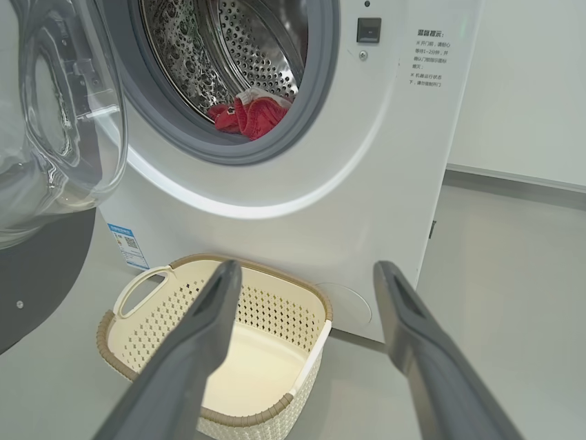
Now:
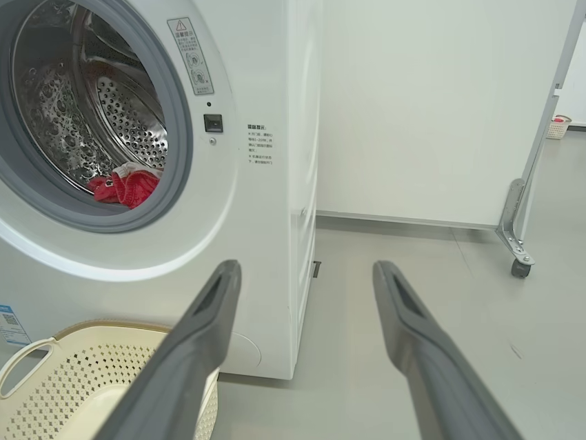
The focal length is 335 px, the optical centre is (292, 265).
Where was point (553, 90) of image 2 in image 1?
out of view
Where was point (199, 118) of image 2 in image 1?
[351, 24]
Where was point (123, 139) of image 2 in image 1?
[239, 68]
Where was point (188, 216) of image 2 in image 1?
[317, 151]
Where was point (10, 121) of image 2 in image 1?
[140, 38]
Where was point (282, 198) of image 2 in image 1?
[442, 133]
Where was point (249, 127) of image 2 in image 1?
[420, 33]
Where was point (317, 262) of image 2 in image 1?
[434, 222]
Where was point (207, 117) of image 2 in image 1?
[361, 22]
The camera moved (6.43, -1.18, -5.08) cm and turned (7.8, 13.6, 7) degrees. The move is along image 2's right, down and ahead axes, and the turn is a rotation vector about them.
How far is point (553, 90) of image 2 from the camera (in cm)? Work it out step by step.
Match in image 1: out of view, so can't triangulate
Estimated depth ≈ 82.1 cm
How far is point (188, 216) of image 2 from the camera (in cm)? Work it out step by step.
Match in image 1: (317, 151)
Lens distortion: small
Corrected for the turn = (317, 151) rotated by (-7.8, -13.6, -7) degrees = (226, 201)
Disparity in x = 226 − 188 = 38 px
Pixels from centre = 226 − 292 = -66 px
Depth = (focal length × move right − pixels from centre × move ahead) ÷ disparity = (335 × 6.43 − (-66) × (-5.08)) ÷ 38 = (2154.05 − 335.28) ÷ 38 = 1818.77 ÷ 38 = 47.9 cm
